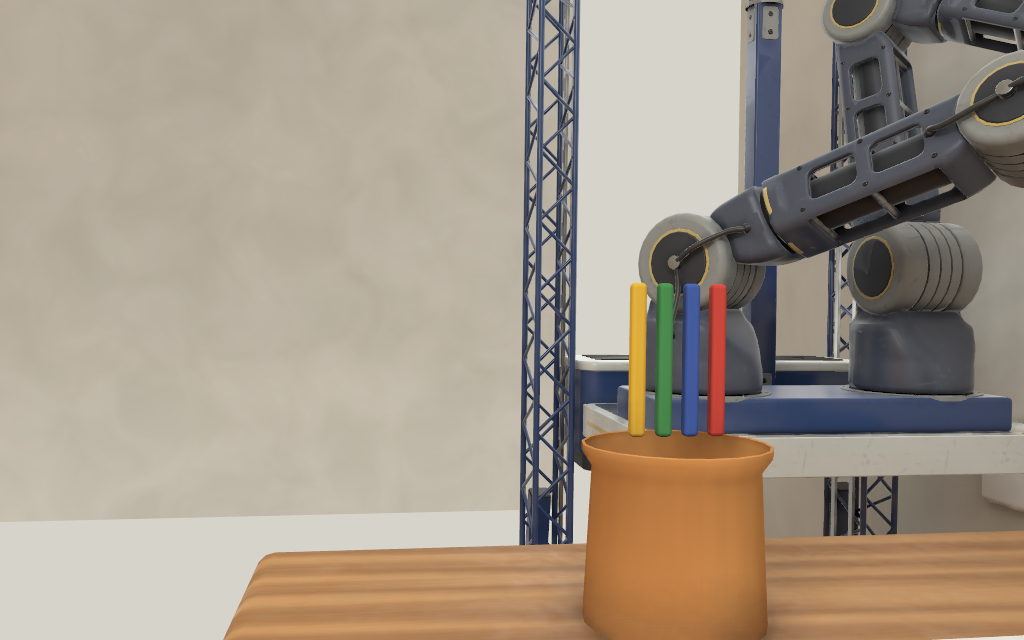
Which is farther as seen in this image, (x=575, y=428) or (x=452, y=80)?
(x=452, y=80)

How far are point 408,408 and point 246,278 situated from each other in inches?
37.84

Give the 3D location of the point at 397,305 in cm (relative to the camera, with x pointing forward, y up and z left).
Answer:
(419.3, 6.9, 54.1)

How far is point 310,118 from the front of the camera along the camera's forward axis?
4116 mm

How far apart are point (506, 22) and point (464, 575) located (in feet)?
12.872

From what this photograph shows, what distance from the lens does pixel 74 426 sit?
13.081 ft

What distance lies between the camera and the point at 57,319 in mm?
3968

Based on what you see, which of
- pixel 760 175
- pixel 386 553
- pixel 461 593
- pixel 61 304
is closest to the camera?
pixel 461 593

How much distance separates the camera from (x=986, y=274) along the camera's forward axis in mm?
1296

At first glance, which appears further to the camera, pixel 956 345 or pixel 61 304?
pixel 61 304

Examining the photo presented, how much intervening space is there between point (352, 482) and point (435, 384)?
60.1cm

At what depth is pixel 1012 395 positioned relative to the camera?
1.241 metres

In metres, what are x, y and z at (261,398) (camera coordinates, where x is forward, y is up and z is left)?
(4.107, -0.363, 1.159)

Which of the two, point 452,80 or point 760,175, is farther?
point 452,80

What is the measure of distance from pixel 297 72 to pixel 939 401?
364.4cm

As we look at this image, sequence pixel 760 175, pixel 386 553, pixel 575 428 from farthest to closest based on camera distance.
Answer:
pixel 575 428 → pixel 760 175 → pixel 386 553

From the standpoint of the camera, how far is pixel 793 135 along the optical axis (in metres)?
1.904

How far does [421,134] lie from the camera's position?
13.762ft

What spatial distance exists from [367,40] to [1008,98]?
12.183ft

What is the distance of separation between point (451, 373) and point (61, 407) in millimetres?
1755

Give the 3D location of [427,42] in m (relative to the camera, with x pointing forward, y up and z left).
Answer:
(4.191, 1.311, 0.399)

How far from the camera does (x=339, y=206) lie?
4144mm

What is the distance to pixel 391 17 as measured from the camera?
4163 millimetres
